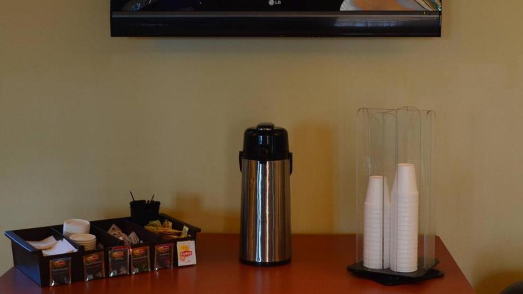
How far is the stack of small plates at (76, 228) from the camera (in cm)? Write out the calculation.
Edge pixels: (62, 227), (90, 227)
Actual span ≈ 8.0 cm
Span in the image = 90 - 62 = 28 px
Focal length ≈ 690 px
Depth = focal length * actual span / span in the image = 690 * 8.0 / 28 = 197.1 cm
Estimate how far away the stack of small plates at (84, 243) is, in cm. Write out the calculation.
Edge pixels: (69, 239), (96, 237)
Actual span ≈ 7.4 cm
Span in the image = sqrt((96 - 69)^2 + (239 - 237)^2) = 27 px
Depth = focal length * actual span / span in the image = 690 * 7.4 / 27 = 189.1 cm
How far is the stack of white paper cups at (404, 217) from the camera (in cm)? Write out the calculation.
Edge pixels: (406, 163), (403, 273)
Actual span ≈ 29.5 cm
Span in the image = sqrt((406 - 403)^2 + (273 - 163)^2) = 110 px
Depth = focal length * actual span / span in the image = 690 * 29.5 / 110 = 185.0 cm
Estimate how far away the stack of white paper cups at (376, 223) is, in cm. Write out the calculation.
Edge pixels: (376, 175), (373, 270)
Actual span ≈ 25.8 cm
Span in the image = sqrt((376 - 373)^2 + (270 - 175)^2) = 95 px
Depth = focal length * actual span / span in the image = 690 * 25.8 / 95 = 187.4 cm
